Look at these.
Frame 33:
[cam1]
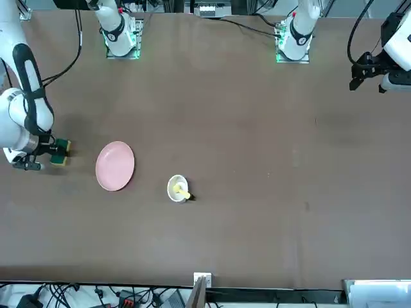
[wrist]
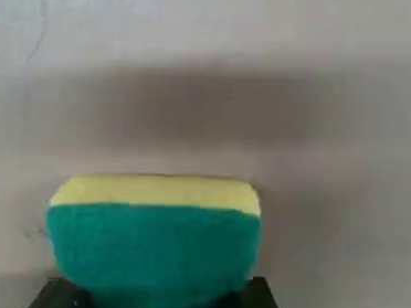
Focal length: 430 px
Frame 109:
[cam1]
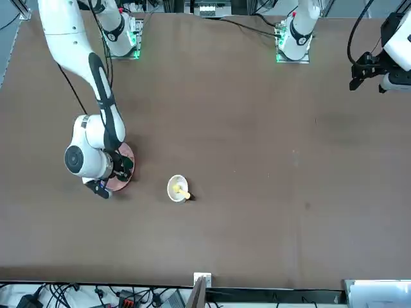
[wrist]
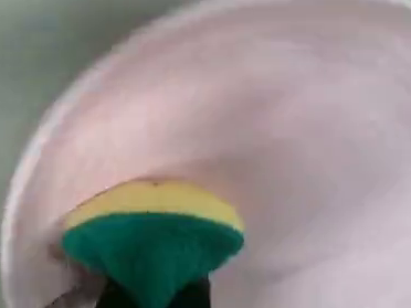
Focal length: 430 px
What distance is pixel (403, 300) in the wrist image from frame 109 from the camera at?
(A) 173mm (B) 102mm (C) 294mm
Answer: A
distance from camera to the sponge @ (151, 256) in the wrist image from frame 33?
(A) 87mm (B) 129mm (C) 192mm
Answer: B
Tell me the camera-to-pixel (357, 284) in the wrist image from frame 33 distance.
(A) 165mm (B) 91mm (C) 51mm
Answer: A
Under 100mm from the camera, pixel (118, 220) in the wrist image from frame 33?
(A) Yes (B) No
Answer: B
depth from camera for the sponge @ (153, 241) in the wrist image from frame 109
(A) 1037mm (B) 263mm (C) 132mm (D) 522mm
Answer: C
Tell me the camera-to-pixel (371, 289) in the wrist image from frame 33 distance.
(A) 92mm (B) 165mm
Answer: B
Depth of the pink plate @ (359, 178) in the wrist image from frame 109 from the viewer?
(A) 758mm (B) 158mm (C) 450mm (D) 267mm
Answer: B
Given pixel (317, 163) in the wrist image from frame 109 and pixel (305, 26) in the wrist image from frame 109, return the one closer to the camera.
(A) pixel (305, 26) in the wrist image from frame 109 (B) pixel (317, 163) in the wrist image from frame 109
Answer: A
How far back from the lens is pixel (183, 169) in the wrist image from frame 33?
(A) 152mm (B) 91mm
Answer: A
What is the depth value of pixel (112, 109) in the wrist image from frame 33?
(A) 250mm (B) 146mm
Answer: B
